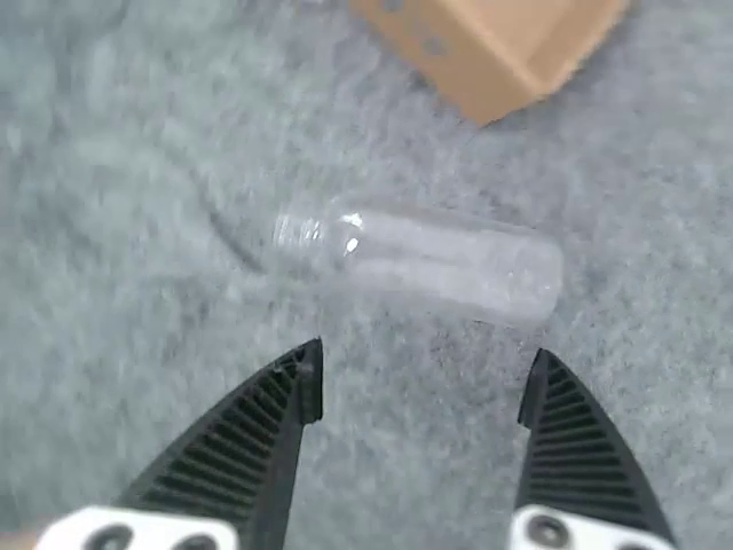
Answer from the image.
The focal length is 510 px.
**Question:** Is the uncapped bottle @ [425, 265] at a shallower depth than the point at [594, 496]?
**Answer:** no

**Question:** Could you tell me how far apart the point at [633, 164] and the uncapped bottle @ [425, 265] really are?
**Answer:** roughly 118 millimetres

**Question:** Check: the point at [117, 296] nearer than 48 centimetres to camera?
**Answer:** yes

